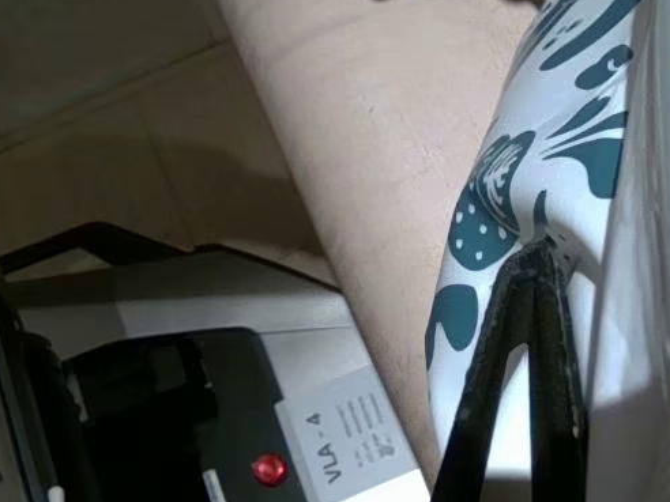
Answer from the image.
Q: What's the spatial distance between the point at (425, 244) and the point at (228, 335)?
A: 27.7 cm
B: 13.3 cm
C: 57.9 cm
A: C
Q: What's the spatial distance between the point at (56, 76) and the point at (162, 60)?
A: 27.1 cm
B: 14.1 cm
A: B
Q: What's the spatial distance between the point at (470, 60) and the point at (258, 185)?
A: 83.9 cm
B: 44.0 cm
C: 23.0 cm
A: A
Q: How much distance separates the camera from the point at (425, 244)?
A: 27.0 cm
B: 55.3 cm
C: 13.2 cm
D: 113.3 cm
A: A
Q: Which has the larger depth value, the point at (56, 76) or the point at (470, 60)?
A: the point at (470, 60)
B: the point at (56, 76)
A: B
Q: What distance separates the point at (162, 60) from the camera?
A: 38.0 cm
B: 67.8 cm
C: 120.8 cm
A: C
